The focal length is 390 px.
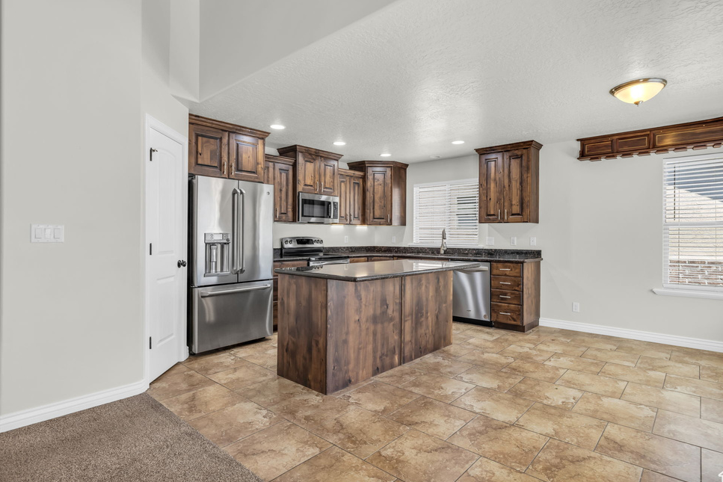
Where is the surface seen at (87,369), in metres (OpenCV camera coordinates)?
(-1.87, 0.88, 2.72)

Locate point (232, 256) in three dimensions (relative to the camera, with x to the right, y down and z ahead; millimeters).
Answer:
(-1338, 165, 4111)

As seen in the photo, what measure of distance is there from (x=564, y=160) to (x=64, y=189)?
205 inches

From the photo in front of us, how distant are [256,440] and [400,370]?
152 centimetres

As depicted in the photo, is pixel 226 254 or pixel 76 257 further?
pixel 226 254

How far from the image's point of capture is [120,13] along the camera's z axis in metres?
2.84

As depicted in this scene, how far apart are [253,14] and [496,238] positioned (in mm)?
4194

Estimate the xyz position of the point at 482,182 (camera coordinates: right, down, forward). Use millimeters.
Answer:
(1700, -816, 5465)

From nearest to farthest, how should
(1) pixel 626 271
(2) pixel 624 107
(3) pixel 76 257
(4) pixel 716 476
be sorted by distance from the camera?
(4) pixel 716 476, (3) pixel 76 257, (2) pixel 624 107, (1) pixel 626 271

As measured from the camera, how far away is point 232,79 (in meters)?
3.23

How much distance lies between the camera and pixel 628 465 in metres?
1.99

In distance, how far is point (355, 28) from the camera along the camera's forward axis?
2.36 m

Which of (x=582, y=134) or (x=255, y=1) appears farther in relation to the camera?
(x=582, y=134)

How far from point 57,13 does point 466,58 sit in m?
2.69

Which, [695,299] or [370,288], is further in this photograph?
[695,299]

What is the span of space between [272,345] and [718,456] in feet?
12.0

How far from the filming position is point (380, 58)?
8.94ft

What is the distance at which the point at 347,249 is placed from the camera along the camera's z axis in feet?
22.0

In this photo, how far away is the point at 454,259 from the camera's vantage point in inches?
222

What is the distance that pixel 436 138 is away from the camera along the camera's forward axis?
191 inches

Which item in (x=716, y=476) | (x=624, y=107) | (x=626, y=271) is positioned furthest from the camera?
(x=626, y=271)

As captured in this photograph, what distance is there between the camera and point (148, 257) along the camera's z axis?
10.2 ft

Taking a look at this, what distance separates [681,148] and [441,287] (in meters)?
2.96
